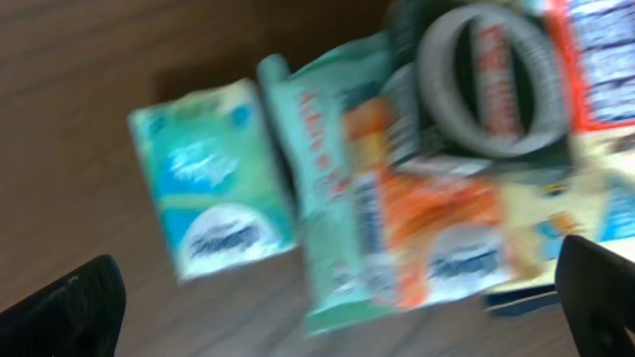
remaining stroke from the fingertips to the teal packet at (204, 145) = 0.084 m
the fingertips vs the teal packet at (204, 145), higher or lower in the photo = Lower
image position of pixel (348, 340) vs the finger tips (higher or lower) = Lower
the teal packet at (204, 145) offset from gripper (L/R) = Left: 0.052 m
